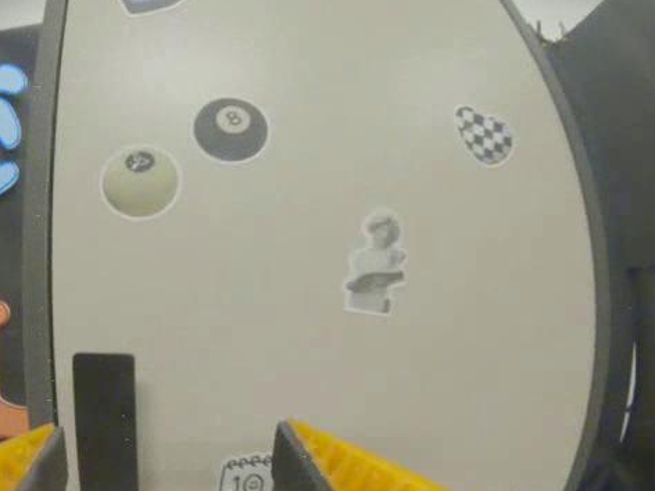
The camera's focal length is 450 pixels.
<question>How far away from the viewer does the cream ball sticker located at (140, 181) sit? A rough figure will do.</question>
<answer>0.23 m</answer>
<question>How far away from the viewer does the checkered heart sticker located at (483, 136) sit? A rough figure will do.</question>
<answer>0.28 m</answer>
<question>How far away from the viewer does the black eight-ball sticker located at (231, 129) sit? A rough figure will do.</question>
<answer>0.24 m</answer>
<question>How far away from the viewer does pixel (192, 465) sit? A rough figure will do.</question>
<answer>0.20 m</answer>
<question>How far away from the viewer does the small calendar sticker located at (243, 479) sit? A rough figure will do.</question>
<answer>0.21 m</answer>
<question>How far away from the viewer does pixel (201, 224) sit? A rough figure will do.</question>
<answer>0.23 m</answer>
